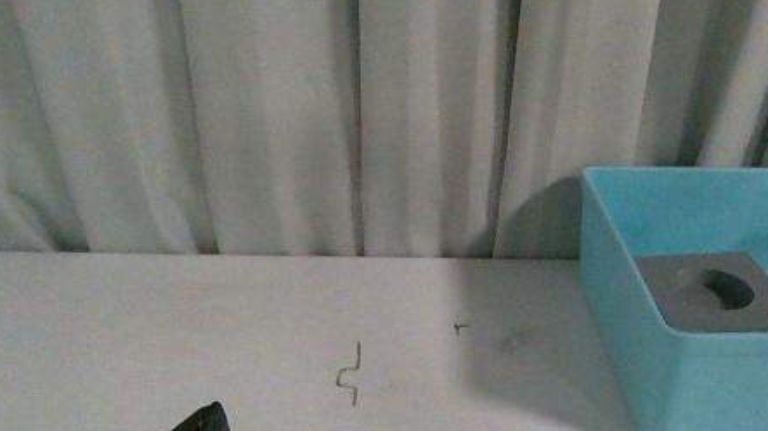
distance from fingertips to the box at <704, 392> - 34.5 cm
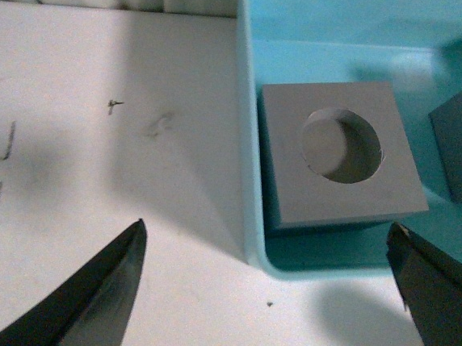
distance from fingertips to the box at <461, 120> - 25.7 cm
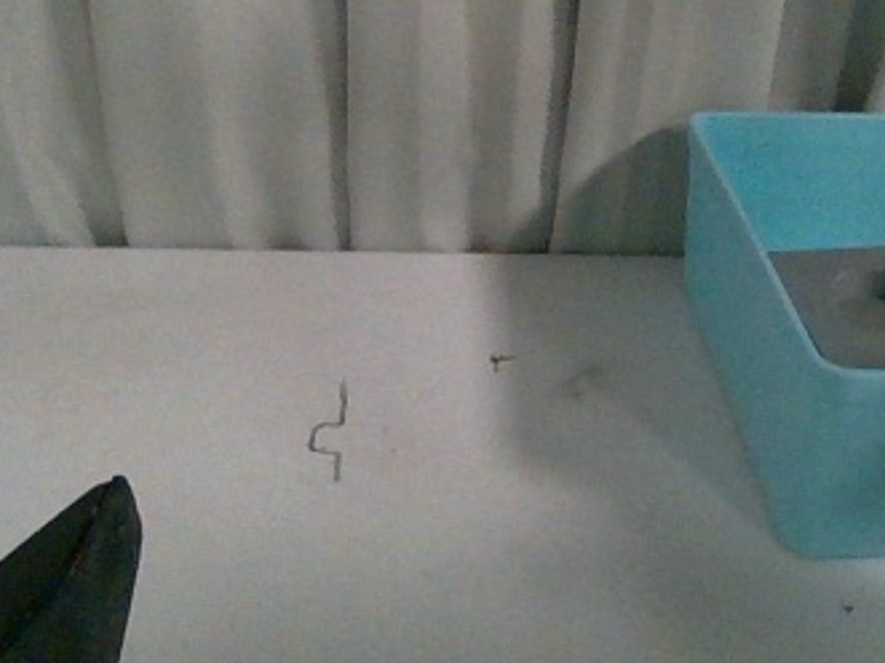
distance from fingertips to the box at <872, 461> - 34.3 cm
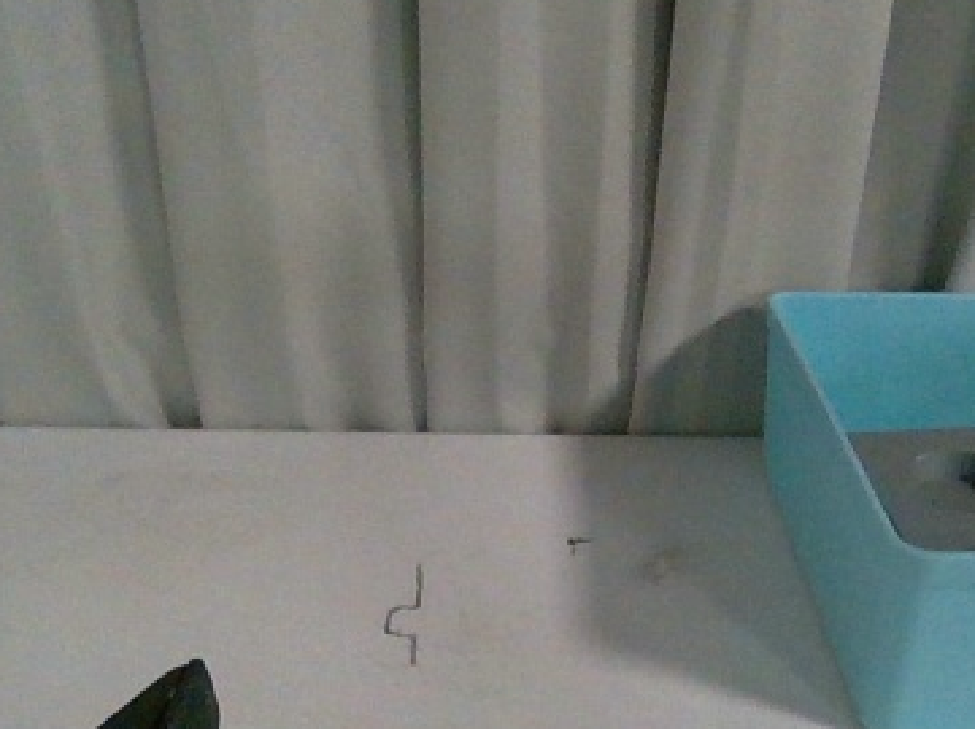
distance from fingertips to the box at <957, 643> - 34.5 cm
